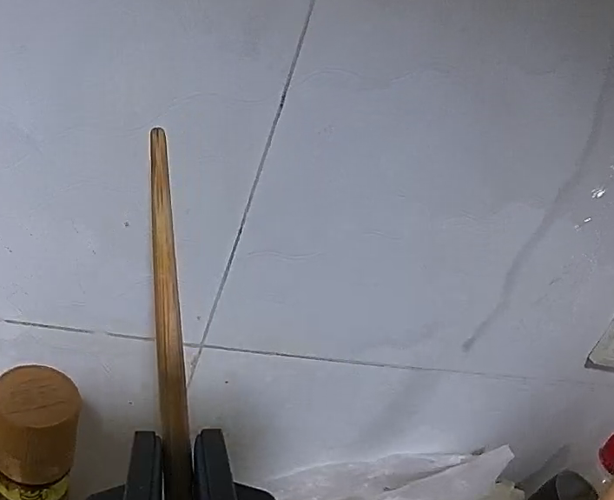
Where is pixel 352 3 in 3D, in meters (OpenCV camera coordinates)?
(0.019, -0.083, 0.169)

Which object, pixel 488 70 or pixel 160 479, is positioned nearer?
pixel 160 479

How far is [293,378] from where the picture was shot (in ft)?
0.83

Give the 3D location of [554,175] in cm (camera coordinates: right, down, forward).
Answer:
(11.9, -3.7, 23.5)

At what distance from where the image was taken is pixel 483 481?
0.955ft

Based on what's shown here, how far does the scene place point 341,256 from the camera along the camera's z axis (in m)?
0.22

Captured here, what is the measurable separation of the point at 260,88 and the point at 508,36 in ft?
0.34

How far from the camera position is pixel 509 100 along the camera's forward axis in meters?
0.21

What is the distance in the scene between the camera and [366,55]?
18.1 cm

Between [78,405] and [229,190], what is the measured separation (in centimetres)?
9.3

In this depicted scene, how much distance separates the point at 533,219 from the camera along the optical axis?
9.64 inches

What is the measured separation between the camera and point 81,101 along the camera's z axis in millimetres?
159

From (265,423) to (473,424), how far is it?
145 mm

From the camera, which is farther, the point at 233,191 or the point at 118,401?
the point at 118,401

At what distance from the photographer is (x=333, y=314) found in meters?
0.24

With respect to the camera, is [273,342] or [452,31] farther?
[273,342]

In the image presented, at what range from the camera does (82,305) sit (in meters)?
0.20

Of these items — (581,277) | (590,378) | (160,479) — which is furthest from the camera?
(590,378)

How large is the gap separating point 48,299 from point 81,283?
0.02 meters

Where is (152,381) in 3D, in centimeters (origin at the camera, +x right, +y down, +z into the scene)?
(-6.9, 5.9, 22.9)

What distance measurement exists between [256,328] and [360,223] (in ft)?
0.21

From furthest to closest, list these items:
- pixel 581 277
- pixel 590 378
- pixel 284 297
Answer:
pixel 590 378 → pixel 581 277 → pixel 284 297

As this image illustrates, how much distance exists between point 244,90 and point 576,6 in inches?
5.89
